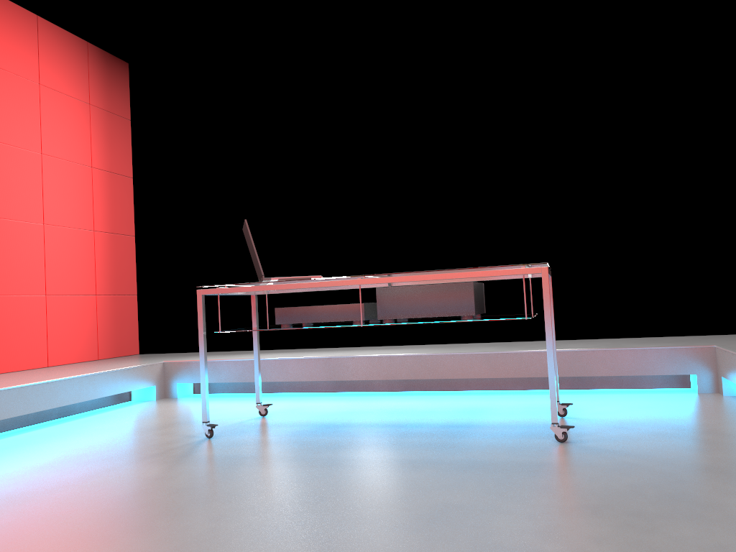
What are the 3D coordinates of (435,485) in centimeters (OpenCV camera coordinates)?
(21, 64, 195)

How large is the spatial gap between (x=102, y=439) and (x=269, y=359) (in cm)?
132

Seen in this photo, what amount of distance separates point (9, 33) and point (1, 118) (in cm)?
62

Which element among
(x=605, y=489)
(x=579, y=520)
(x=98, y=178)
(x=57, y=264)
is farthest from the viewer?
(x=98, y=178)

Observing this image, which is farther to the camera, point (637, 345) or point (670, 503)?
point (637, 345)

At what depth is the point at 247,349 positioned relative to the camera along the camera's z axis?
5.08 metres

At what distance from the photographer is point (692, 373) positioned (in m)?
3.40

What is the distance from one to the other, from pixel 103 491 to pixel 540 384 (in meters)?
2.58

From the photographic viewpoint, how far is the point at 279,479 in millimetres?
2117

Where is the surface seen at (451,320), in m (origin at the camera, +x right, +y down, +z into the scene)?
(0.35, 0.19, 2.71)

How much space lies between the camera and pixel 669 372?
3.44 metres

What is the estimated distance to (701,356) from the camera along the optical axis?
11.1ft

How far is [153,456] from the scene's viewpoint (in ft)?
8.42

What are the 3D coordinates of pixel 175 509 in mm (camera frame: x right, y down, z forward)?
(-560, 679, 1857)

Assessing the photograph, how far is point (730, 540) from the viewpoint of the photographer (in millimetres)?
1411

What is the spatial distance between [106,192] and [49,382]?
2138 millimetres

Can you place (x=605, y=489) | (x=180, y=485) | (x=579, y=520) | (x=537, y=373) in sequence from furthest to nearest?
(x=537, y=373)
(x=180, y=485)
(x=605, y=489)
(x=579, y=520)

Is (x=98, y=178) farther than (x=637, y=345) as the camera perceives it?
Yes

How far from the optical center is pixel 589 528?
5.02 feet

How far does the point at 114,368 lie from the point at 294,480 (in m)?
2.35

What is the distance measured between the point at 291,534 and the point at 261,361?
2.61 m

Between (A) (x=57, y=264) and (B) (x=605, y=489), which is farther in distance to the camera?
(A) (x=57, y=264)

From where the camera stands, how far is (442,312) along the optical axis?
8.97 ft
